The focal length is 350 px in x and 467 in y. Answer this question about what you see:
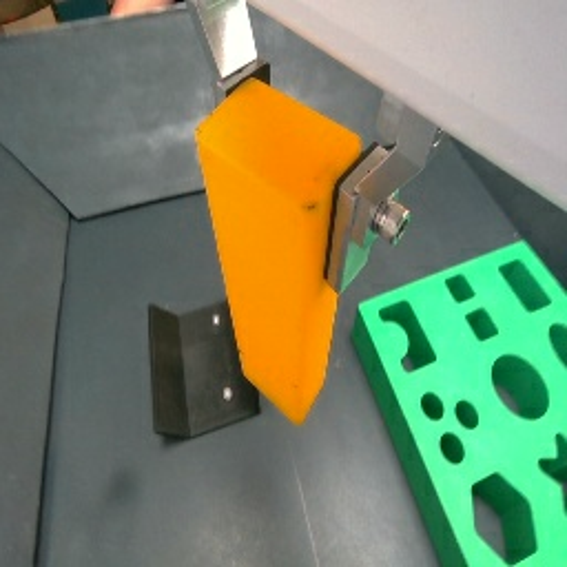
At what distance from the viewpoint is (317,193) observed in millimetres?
106

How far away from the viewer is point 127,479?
35.0cm

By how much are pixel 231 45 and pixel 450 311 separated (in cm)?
33.5

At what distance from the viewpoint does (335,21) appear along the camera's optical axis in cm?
7.4

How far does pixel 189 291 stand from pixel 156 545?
0.224 meters

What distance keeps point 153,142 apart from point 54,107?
0.139 meters

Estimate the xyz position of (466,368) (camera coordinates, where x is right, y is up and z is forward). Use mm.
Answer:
(191, -65, 347)

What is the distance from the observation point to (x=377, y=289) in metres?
0.456

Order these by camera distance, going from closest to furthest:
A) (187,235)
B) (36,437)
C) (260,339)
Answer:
1. (260,339)
2. (36,437)
3. (187,235)

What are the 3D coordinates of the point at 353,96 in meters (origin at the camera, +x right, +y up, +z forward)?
(0.127, 0.233, 0.572)

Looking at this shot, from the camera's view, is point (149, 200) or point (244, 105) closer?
point (244, 105)

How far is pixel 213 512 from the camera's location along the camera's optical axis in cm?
33.5

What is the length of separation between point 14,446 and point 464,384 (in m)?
0.444

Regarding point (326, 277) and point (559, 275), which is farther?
point (559, 275)

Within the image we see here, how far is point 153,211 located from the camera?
1.733 ft

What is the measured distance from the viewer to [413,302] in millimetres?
385

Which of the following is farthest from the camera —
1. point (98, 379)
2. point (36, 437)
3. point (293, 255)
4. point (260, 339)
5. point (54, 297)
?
point (54, 297)

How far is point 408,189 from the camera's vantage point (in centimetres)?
54.7

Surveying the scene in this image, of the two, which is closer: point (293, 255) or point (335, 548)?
point (293, 255)

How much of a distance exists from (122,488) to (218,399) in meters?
0.114

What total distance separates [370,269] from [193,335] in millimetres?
243

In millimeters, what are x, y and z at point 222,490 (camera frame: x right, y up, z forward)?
(-54, -155, 344)

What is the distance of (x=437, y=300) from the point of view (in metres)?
0.386
